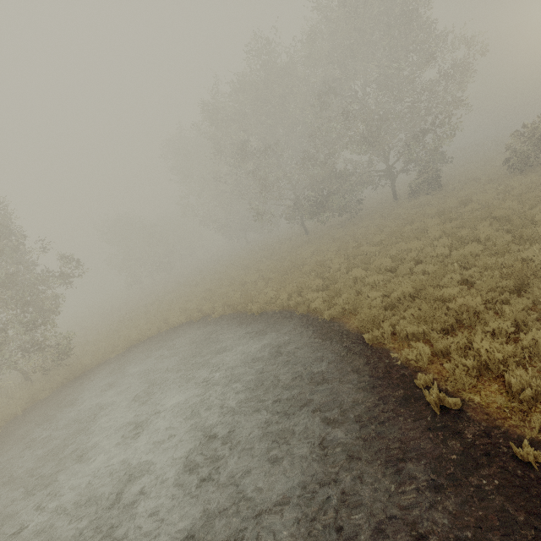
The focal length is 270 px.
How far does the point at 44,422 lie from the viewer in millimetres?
11000

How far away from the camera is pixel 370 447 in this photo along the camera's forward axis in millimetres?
4586

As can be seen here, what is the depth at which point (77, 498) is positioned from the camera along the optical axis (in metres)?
6.32

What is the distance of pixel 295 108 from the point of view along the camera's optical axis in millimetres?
21516

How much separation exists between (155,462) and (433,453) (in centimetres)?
592

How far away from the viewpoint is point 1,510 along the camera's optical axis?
6.96 meters

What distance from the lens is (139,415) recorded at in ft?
28.4

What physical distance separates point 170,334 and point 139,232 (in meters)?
33.3

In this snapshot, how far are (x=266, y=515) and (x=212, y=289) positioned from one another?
16.5 meters

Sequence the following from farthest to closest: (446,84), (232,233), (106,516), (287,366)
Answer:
(232,233)
(446,84)
(287,366)
(106,516)

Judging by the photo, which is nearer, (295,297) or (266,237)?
(295,297)

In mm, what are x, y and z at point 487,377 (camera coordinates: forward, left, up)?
(4895, -3923, -1935)

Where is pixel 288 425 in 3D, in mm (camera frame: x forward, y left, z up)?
(5781, -388, -3315)

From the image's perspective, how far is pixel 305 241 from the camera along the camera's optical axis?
23859mm

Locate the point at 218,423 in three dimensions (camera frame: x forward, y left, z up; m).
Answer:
(6.77, 1.30, -3.84)

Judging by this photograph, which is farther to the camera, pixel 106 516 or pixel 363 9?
pixel 363 9

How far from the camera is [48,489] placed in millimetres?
7031

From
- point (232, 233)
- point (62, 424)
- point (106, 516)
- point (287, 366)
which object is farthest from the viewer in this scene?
point (232, 233)

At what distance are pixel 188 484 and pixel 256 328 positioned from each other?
6.33 meters

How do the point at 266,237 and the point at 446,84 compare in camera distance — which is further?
the point at 266,237

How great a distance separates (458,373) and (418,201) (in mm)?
18810

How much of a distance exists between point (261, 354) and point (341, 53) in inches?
884

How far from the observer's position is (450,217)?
13.4 meters
